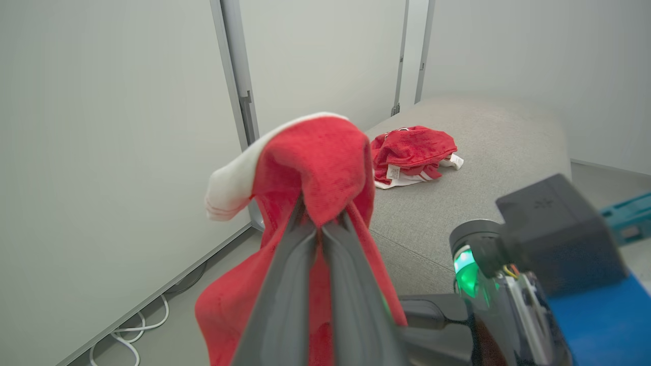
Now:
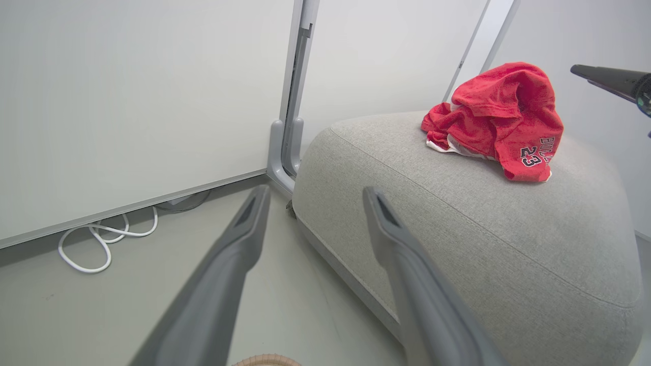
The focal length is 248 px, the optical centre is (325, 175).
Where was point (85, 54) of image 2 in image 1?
[59, 204]
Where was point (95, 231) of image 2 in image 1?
[117, 335]
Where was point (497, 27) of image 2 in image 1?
[422, 19]
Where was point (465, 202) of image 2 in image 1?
[409, 237]
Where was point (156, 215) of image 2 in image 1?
[166, 301]
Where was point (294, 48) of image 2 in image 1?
[239, 116]
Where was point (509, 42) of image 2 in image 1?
[436, 30]
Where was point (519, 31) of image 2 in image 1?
[442, 18]
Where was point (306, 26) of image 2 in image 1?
[244, 94]
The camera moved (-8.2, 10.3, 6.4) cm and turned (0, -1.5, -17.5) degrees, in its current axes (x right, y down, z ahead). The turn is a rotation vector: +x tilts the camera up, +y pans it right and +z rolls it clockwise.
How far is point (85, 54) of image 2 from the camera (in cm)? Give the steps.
In image 1: (59, 204)
Lens distortion: too large to triangulate
Depth ≈ 37.8 cm
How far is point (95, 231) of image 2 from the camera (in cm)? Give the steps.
In image 1: (117, 335)
Lens distortion: too large to triangulate
Depth ≈ 55.8 cm
